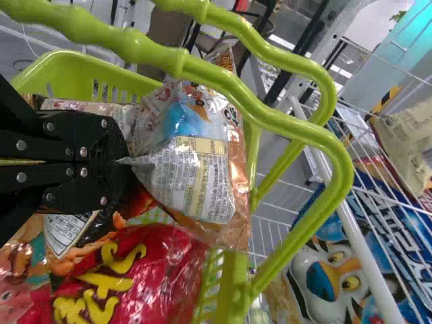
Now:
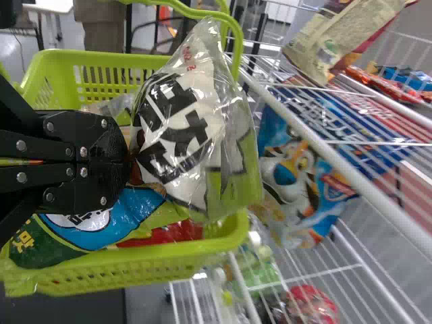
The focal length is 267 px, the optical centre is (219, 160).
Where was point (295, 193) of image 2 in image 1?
[327, 315]
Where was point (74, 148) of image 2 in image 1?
on the gripper
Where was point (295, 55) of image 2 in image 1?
[389, 139]
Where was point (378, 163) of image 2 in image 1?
out of view
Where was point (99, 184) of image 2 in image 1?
on the gripper
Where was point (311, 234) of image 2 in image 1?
out of view
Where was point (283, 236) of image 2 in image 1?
out of view
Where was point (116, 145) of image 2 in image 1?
on the gripper
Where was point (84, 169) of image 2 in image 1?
on the gripper
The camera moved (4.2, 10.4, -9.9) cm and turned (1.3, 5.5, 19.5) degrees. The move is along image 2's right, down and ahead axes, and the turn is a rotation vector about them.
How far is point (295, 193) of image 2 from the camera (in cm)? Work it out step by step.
In image 1: (327, 315)
Lens distortion: small
Without the rotation = (327, 315) rotated by (-1.3, -5.5, -19.5) degrees = (344, 277)
Parallax in y = 277 - 193 = 84 px
Pixels from centre = 277 - 160 = 117 px
Depth = (focal length × move down - pixels from centre × move ahead) / parallax = (267 × 10.4 - 117 × (-9.9)) / 84 = (2776.8 - (-1158.3)) / 84 = 3935.1 / 84 = 46.8 cm
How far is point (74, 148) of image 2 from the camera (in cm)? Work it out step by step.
In image 1: it moves with the camera, so can't triangulate
Estimated depth ≈ 13.2 cm
